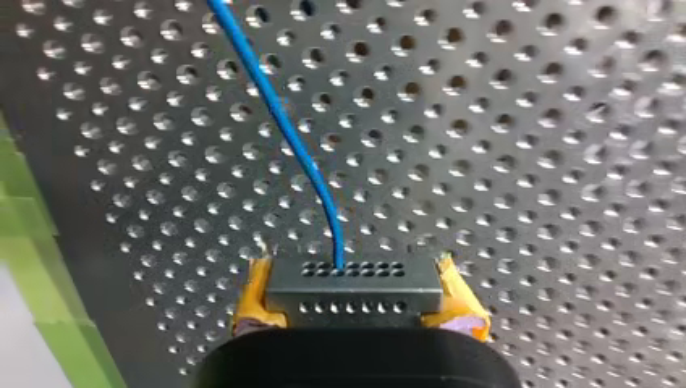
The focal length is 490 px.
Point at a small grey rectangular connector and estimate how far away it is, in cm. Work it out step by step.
Position in the image: (379, 293)
Edge pixels: (267, 290), (440, 290)
Size in pixels = 440 - 267 = 173 px
True size ≈ 4.0 cm
Distance = focal length · true size / size in pixels = 490 · 4.0 / 173 = 11.3 cm
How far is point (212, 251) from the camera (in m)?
0.278
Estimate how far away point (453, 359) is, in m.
0.077
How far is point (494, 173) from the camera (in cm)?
23.4
